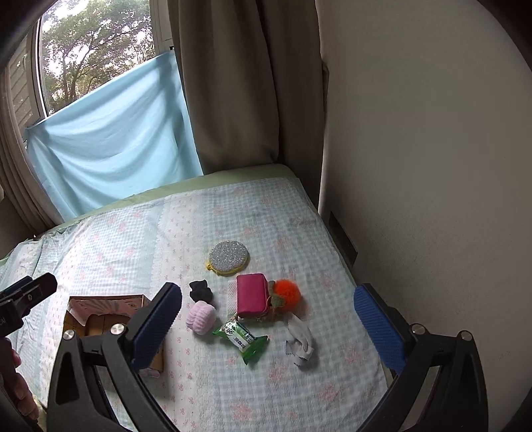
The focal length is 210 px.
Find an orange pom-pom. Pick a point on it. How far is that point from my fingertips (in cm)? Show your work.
Where the fingertips would meet: pixel (268, 284), depth ≈ 12.9 cm
Orange pom-pom: pixel (285, 288), depth ≈ 42.6 cm
Forward = object depth - fingertip depth = 42.6 - 12.9 = 29.7 cm
Right of the fingertips ≈ 3.9 cm
Down from the fingertips ≈ 9.4 cm
Total distance = √(forward² + right² + down²) = √(29.7² + 3.9² + 9.4²) = 31.4 cm
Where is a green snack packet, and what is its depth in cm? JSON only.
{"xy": [250, 345], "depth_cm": 35.7}
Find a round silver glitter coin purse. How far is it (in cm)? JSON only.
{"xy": [229, 255], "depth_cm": 54.1}
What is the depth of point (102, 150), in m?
0.818
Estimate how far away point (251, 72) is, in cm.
58.7
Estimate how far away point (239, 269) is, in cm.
52.7
